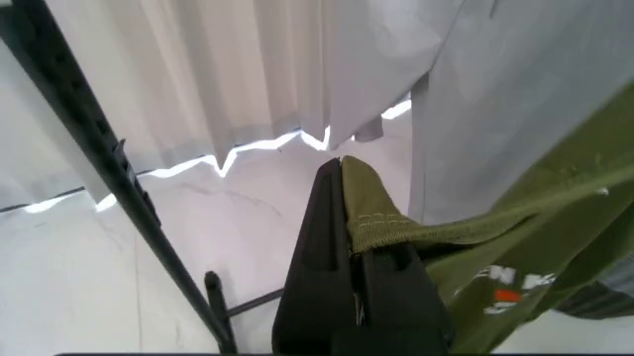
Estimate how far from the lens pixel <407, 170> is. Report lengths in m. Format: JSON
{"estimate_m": 1.190}
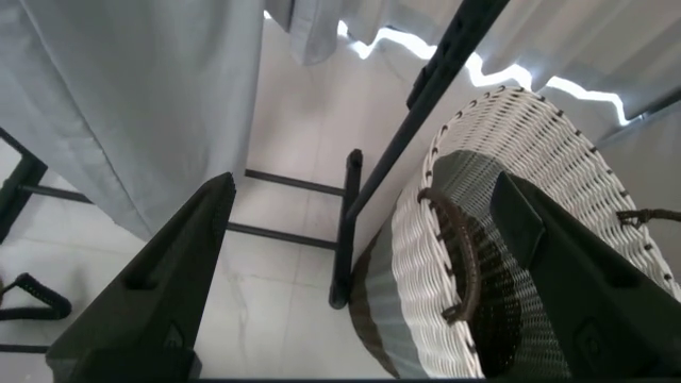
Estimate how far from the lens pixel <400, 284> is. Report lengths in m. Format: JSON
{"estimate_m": 0.489}
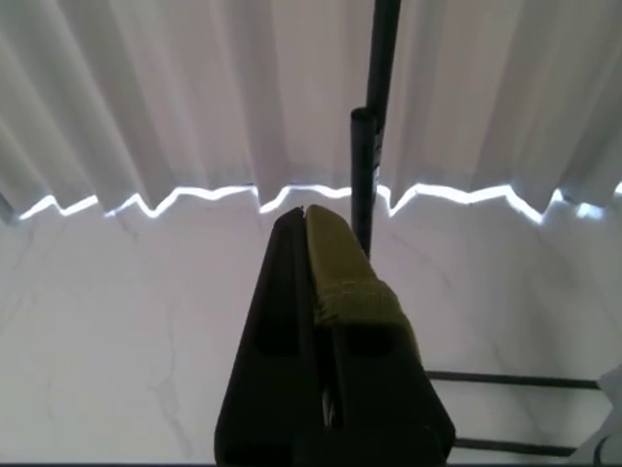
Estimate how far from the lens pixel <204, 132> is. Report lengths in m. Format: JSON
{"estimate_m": 1.256}
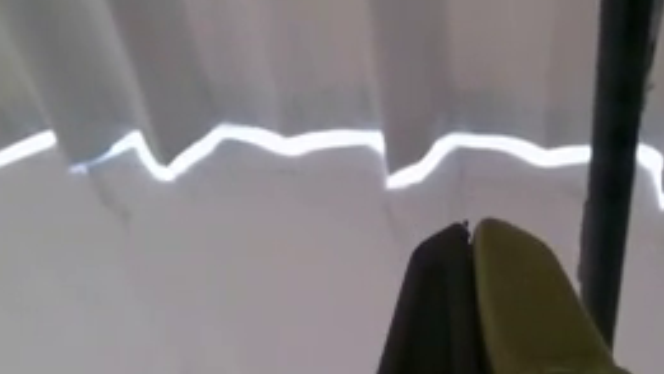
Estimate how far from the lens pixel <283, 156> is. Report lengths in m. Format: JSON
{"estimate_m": 1.380}
